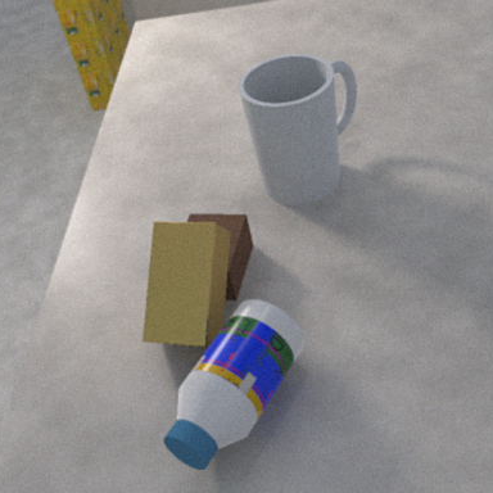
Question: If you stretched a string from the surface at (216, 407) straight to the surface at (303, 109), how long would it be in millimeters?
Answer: 235 millimetres

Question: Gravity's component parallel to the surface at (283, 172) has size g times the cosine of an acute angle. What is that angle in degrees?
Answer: 3 deg

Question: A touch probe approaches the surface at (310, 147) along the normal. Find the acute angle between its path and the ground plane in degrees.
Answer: 3 deg

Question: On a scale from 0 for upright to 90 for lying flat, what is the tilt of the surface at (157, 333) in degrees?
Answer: 53 deg

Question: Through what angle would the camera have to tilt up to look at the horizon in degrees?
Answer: 43 deg

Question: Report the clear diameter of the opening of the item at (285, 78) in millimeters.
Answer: 65 millimetres

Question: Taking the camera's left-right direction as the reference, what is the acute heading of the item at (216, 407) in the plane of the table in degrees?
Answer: 59 deg

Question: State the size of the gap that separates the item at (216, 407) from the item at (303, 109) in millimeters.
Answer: 142 millimetres

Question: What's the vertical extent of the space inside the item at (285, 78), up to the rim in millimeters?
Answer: 97 millimetres

